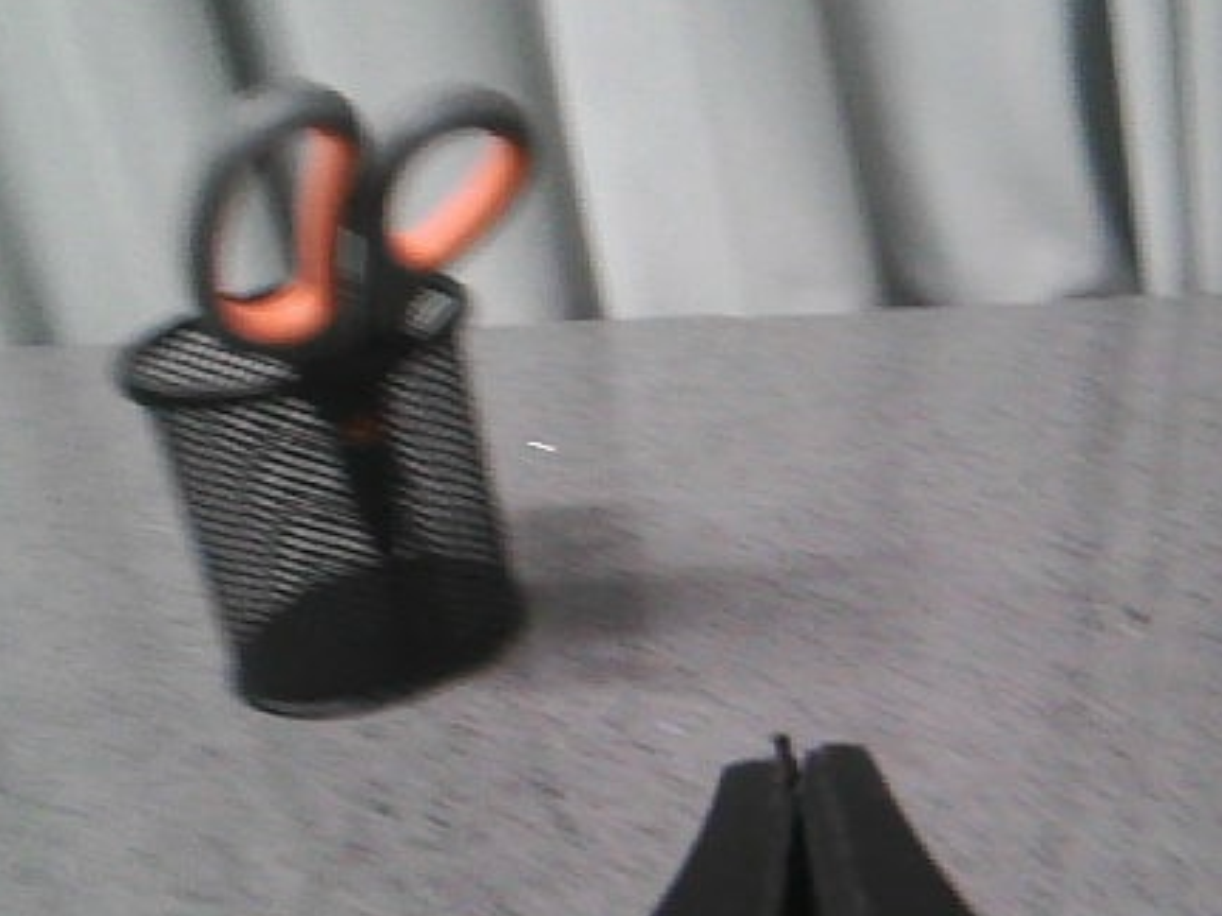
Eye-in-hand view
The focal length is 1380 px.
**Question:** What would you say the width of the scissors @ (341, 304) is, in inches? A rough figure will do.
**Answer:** ~3 inches

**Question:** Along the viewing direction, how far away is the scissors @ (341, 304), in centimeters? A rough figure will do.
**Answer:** ~32 centimeters

